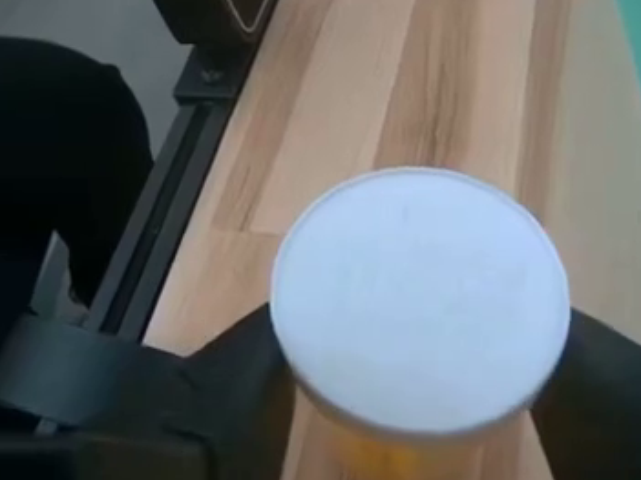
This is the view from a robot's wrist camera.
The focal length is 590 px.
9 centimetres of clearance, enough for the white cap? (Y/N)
Y
